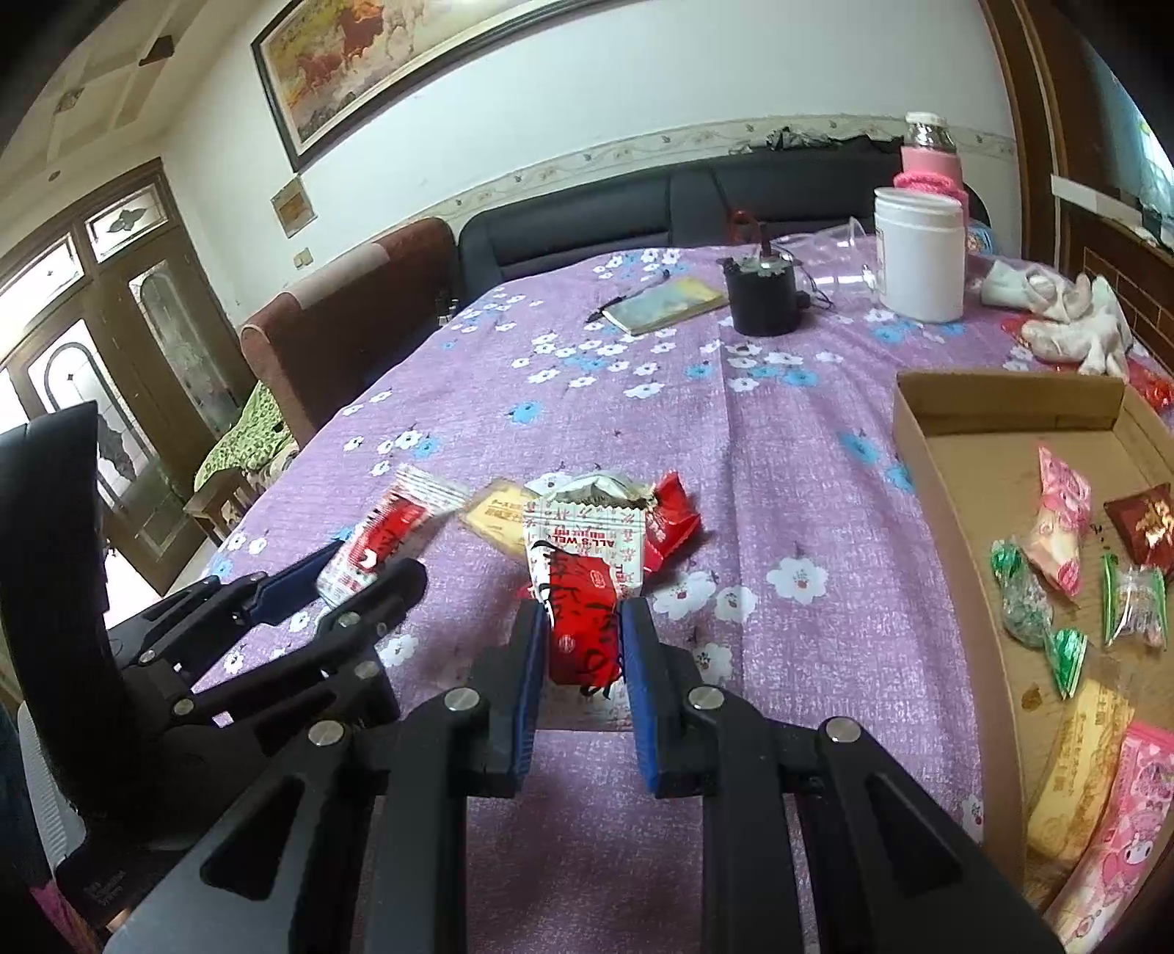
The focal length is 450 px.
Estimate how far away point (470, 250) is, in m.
1.459
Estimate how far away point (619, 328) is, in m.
0.407
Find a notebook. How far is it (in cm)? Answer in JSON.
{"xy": [679, 299], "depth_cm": 40.8}
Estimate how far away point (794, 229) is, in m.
1.045
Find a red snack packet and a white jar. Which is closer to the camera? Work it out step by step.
Red snack packet: at (670, 521), depth ~ 19.3 cm
White jar: at (919, 227), depth ~ 22.9 cm
Compare the depths: 19.3 < 22.9
Answer: red snack packet
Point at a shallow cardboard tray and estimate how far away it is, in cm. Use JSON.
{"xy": [968, 432], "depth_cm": 18.3}
